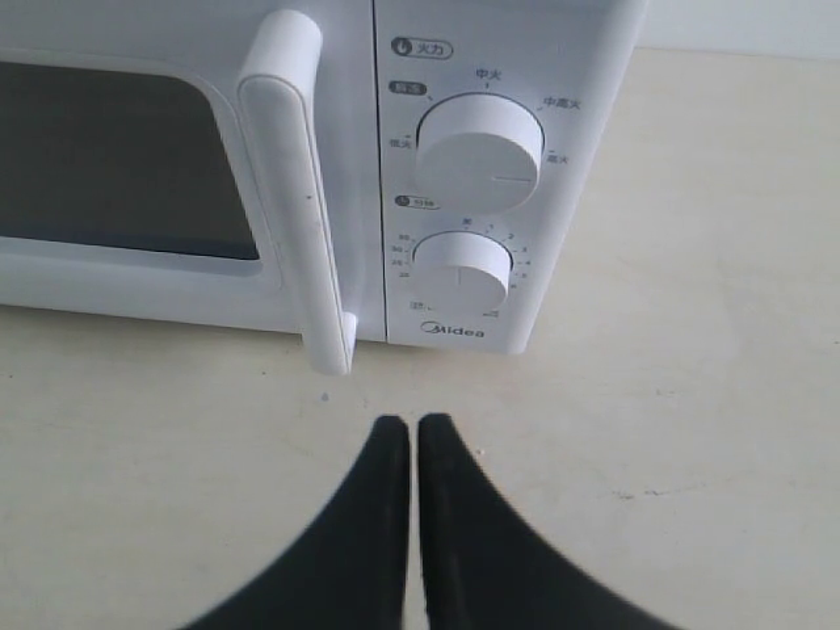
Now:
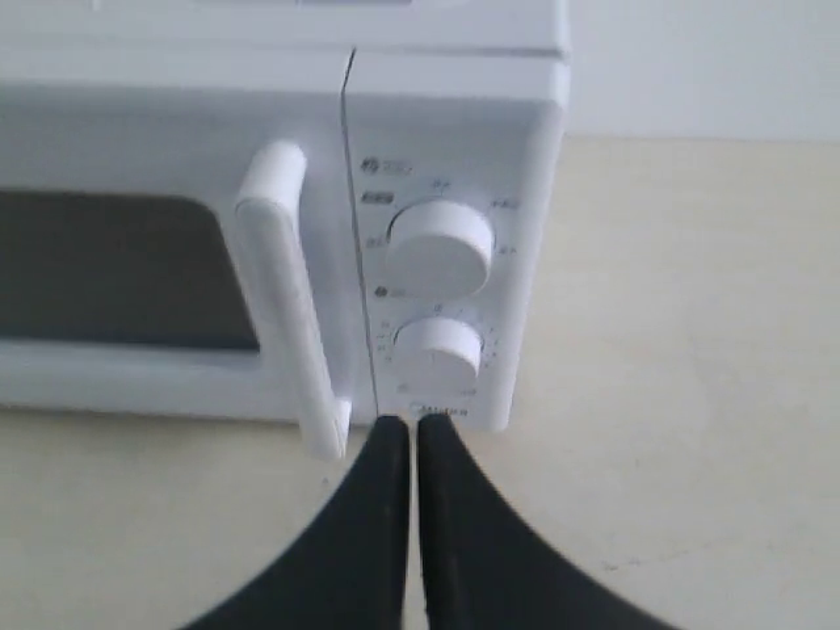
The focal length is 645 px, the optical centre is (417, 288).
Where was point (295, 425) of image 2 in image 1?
[298, 337]
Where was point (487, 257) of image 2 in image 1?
[535, 164]
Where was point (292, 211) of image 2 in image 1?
[305, 95]
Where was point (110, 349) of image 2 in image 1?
[94, 247]
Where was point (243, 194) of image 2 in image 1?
[247, 71]
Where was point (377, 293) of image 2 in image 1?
[397, 201]
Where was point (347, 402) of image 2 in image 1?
[354, 316]
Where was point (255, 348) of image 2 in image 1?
[253, 256]
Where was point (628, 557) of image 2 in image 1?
[641, 488]
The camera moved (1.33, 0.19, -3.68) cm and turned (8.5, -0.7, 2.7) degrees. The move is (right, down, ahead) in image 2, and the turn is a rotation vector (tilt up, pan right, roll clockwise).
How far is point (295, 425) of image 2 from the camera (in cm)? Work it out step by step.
Match in image 1: (298, 337)
Lens distortion: small
Without the rotation = (298, 337) rotated by (-8.5, 0.7, -2.7) degrees = (308, 440)
Parallax in y = 440 - 425 = 15 px
Pixels from centre = 440 - 288 = 152 px
Depth = (focal length · move down - pixels from centre · move ahead) / parallax = (645 · 0.19 - 152 · (-3.68)) / 15 = (122.55 - (-559.36)) / 15 = 681.91 / 15 = 45.5 cm
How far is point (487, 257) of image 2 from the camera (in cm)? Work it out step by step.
Match in image 1: (535, 164)
Lens distortion: small
Without the rotation = (535, 164) rotated by (-8.5, 0.7, -2.7) degrees = (537, 255)
Parallax in x = 537 - 487 = 50 px
Pixels from centre = 537 - 417 = 120 px
Depth = (focal length · move right - pixels from centre · move ahead) / parallax = (645 · 1.33 - 120 · (-3.68)) / 50 = (857.85 - (-441.6)) / 50 = 1299.45 / 50 = 26.0 cm
